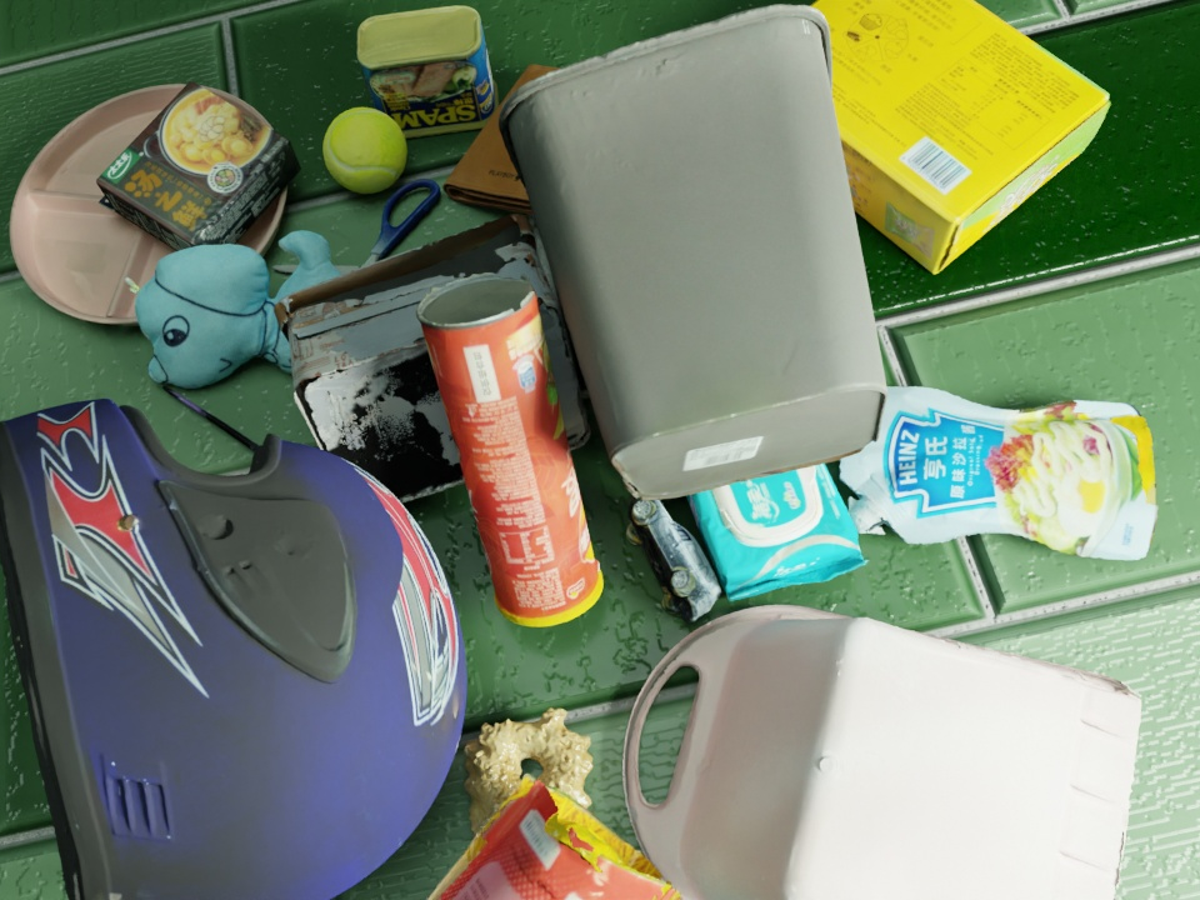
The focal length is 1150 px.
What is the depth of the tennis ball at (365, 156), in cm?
89.4
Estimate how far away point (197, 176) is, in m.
0.861
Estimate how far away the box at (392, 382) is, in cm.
78.0
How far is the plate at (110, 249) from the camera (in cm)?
92.3
